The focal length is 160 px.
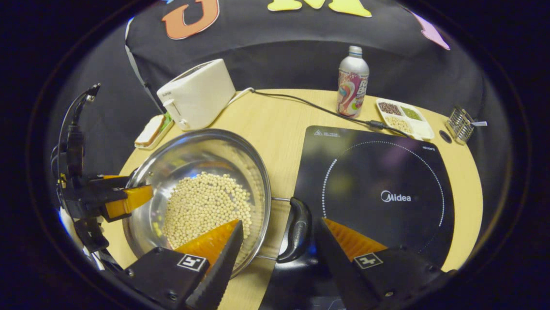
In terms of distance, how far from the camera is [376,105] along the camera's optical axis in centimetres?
37.3

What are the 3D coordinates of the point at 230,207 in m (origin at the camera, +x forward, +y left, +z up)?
(0.226, 0.071, -0.091)

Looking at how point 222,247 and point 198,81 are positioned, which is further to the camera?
point 198,81

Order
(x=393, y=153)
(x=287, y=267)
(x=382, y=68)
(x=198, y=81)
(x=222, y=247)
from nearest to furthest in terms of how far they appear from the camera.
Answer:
(x=222, y=247), (x=287, y=267), (x=393, y=153), (x=198, y=81), (x=382, y=68)

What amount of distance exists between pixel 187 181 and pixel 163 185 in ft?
0.185

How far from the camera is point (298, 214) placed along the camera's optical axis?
0.154 meters

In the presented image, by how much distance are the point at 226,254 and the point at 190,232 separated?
6.66 inches

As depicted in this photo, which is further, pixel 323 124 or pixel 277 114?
pixel 277 114

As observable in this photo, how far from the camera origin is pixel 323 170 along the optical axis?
0.210m

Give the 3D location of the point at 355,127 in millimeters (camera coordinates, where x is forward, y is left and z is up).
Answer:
(329, -187, 76)

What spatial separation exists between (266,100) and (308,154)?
0.306 metres

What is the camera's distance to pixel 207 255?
7.7 centimetres

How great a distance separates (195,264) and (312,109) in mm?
424

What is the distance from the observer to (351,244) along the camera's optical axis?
0.283ft

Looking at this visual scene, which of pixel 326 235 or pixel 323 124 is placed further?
pixel 323 124

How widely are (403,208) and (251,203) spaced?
21.8 cm

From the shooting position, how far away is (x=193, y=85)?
30.6 centimetres

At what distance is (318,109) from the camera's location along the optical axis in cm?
39.3

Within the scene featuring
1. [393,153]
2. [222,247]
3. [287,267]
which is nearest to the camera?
[222,247]

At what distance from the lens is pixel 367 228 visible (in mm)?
141

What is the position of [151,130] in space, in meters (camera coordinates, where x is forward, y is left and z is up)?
(0.403, 0.417, 0.103)

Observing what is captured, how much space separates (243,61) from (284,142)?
40.4cm

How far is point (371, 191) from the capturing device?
0.173m
